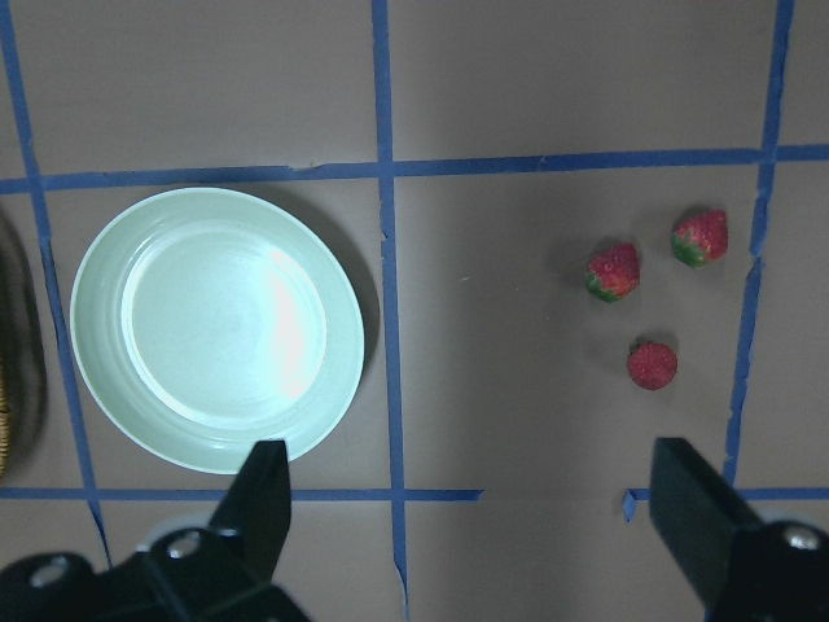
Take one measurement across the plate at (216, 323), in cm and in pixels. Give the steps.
Real span ~ 19.6 cm
Opposite edges: (77, 360), (355, 297)
Apparent span = sqrt((355 - 77)**2 + (360 - 297)**2) = 285 px
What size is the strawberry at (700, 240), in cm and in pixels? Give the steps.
Real span ~ 3.3 cm
Opposite edges: (674, 250), (727, 230)
Apparent span = sqrt((727 - 674)**2 + (250 - 230)**2) = 57 px
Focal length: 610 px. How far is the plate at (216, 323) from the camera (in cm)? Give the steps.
Distance from the camera = focal length * real span / apparent span = 610 * 19.6 / 285 = 42.0 cm
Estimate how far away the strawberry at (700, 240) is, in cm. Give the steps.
Distance from the camera = focal length * real span / apparent span = 610 * 3.3 / 57 = 35.3 cm
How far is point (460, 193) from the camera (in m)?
0.39
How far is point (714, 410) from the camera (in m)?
0.42
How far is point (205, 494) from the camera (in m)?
0.46
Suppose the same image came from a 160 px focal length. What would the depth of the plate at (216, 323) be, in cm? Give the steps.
Distance from the camera = focal length * real span / apparent span = 160 * 19.6 / 285 = 11.0 cm
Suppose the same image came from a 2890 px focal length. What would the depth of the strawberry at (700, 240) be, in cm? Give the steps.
Distance from the camera = focal length * real span / apparent span = 2890 * 3.3 / 57 = 167.3 cm
